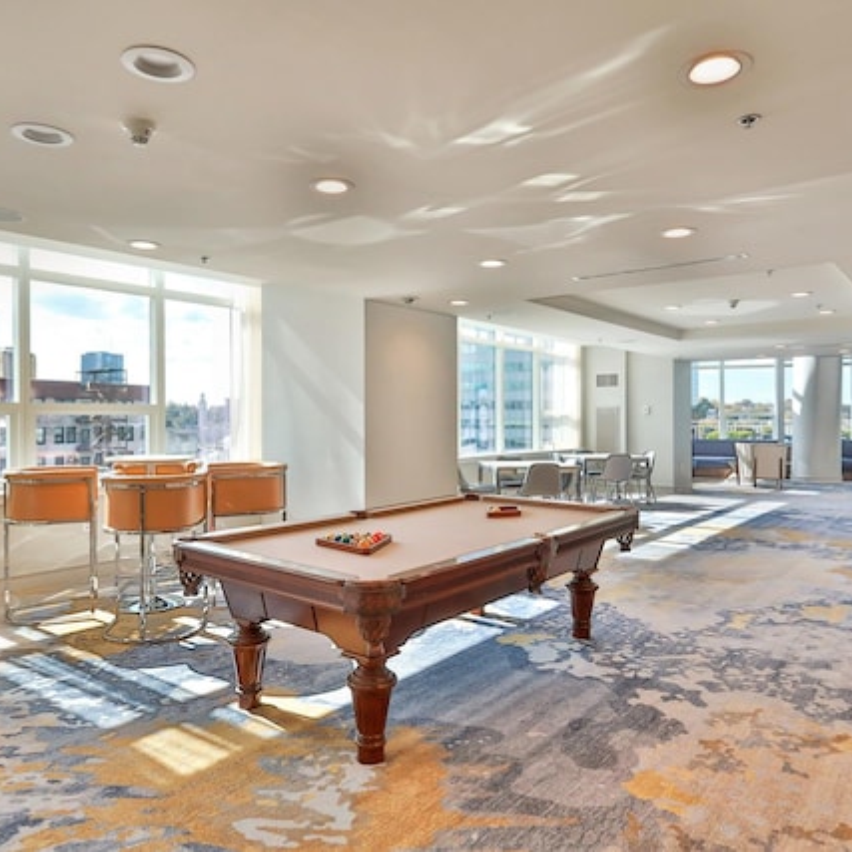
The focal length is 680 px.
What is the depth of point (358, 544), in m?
2.992
